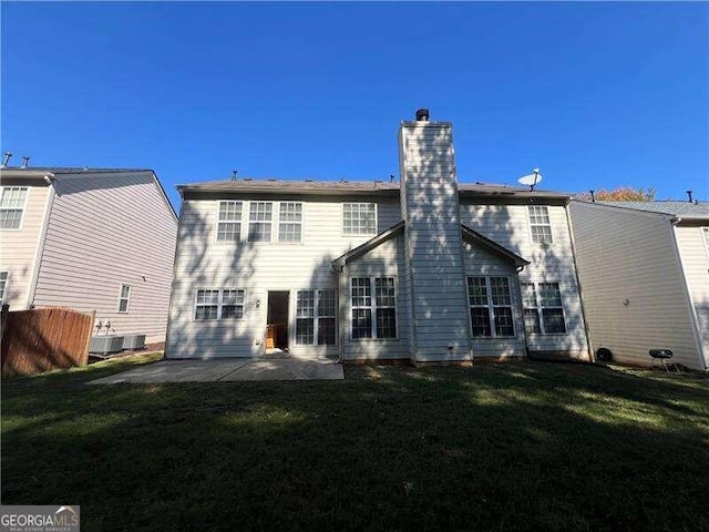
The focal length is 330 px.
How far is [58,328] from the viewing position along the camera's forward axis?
10344mm

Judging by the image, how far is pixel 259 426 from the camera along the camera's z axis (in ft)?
16.0

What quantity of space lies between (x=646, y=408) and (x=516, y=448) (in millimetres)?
3741

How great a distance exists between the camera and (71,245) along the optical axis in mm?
13547

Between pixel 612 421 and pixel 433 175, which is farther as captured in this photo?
pixel 433 175

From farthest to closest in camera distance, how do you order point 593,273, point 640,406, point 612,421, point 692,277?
point 593,273 → point 692,277 → point 640,406 → point 612,421

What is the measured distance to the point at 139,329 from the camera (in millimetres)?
17203

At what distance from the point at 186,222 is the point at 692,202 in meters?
23.2

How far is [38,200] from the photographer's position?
12.6 meters

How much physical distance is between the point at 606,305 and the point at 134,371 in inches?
752

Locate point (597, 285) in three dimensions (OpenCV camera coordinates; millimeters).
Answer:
(11784, 940, 16062)

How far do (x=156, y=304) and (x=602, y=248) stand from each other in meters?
23.7

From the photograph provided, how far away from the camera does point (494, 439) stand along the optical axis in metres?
4.41

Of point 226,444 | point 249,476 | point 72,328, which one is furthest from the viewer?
point 72,328

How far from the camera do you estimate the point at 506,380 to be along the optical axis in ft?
26.2

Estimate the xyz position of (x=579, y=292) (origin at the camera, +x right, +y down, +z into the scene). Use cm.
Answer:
(883, 102, 1298)

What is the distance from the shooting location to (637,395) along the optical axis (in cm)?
692

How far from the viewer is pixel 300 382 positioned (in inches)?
305

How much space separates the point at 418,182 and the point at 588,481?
9390 millimetres

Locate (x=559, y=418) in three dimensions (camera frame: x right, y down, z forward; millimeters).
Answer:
(3287, 2436, 5301)

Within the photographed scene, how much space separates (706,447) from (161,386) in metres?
9.45

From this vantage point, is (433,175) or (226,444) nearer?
(226,444)

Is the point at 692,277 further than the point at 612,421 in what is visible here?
Yes
